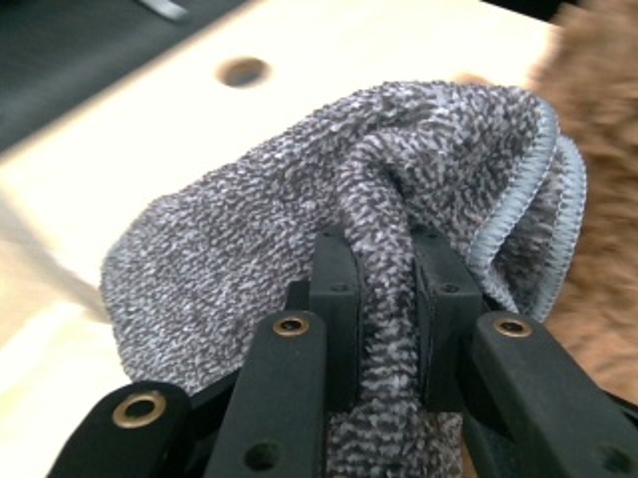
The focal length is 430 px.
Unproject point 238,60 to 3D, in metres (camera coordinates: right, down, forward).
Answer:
(-0.081, -0.180, 0.440)

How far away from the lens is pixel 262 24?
0.474m

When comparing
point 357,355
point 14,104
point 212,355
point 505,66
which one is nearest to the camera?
point 357,355

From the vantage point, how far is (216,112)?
396mm

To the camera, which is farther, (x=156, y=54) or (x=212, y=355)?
(x=156, y=54)

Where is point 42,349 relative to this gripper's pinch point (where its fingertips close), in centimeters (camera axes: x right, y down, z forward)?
(-18.9, 6.2, 16.7)

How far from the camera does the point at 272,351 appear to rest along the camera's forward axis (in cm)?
6.6

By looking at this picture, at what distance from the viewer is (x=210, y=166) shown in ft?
1.178

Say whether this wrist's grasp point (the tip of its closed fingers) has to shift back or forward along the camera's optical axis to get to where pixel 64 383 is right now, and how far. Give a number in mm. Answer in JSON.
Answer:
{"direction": "forward", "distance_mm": 154}

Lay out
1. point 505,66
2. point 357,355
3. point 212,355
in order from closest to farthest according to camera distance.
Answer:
1. point 357,355
2. point 212,355
3. point 505,66

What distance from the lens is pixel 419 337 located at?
0.084m

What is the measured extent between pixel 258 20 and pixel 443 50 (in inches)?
8.05

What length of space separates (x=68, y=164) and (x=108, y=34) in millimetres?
1579

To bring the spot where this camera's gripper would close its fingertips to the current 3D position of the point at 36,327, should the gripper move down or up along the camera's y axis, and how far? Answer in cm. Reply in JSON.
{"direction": "down", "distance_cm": 5.0}

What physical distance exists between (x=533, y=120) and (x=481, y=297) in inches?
1.88

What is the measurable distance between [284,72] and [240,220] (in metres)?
0.348

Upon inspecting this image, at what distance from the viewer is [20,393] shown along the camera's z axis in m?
0.266

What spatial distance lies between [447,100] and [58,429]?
275 millimetres

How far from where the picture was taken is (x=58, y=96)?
146.7 cm

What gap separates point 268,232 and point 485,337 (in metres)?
0.060

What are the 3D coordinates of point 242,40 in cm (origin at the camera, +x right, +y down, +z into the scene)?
(-8.0, -20.8, 45.8)

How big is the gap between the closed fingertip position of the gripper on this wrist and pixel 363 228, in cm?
2.4

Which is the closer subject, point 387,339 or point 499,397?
point 499,397

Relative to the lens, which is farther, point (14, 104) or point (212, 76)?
point (14, 104)

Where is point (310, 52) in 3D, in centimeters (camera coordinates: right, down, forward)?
(-0.9, -18.9, 43.8)

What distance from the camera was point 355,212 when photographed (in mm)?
93

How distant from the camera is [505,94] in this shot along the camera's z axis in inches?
3.80
